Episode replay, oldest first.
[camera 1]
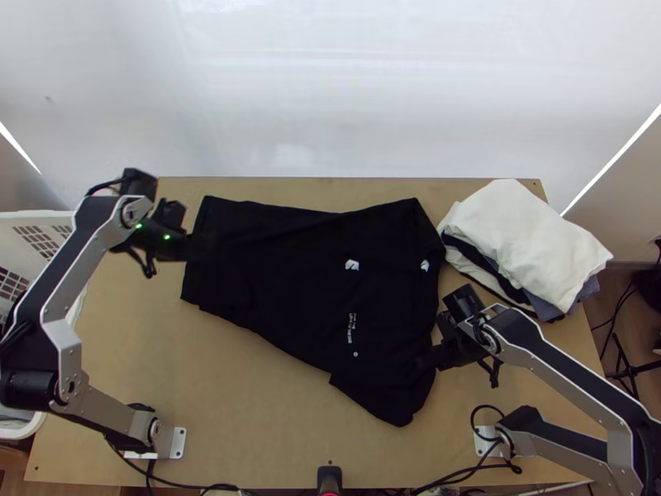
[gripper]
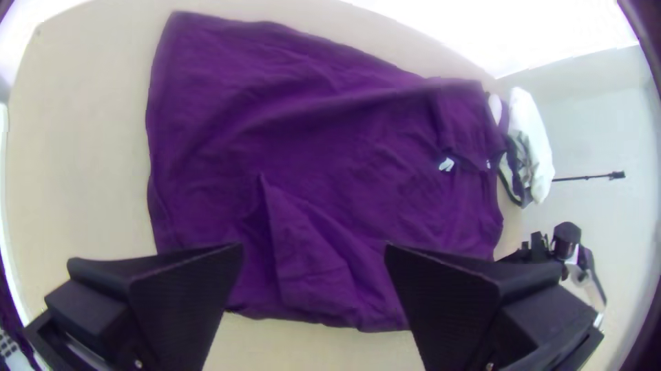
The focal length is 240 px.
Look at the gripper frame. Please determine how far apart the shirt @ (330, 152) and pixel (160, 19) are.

264 millimeters

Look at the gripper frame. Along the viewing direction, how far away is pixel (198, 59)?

195 millimeters

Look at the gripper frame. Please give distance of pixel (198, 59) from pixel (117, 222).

180 millimeters

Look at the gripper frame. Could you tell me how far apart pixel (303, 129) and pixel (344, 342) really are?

267 millimeters

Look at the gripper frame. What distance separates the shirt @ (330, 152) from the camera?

251 millimeters

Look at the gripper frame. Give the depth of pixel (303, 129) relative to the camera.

237 millimeters

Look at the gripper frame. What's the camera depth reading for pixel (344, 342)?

261 millimeters

